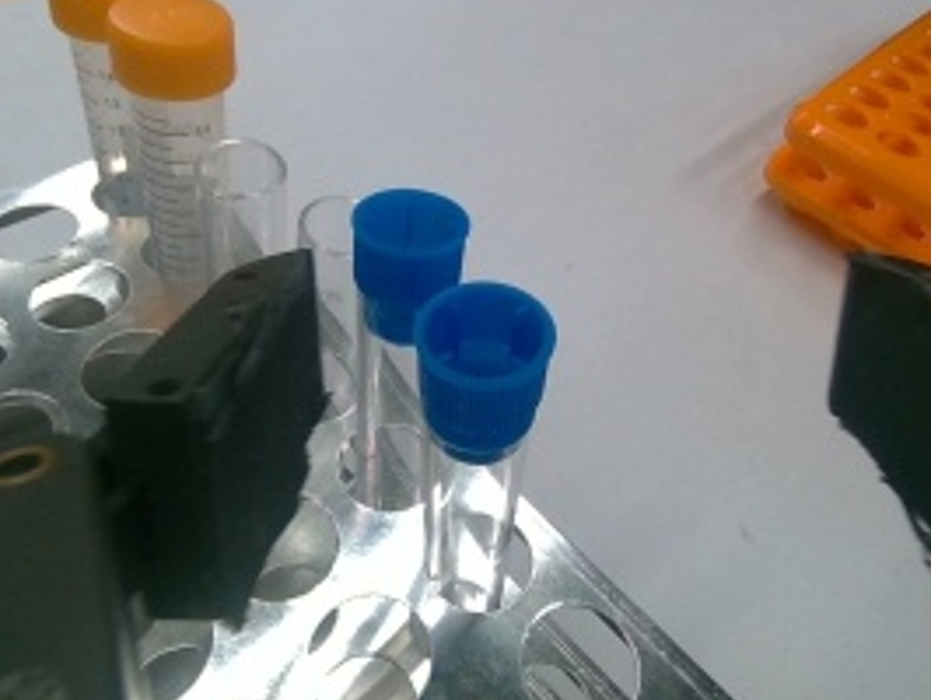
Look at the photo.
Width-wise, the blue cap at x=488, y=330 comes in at 12 mm.
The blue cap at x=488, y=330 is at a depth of 77 mm.
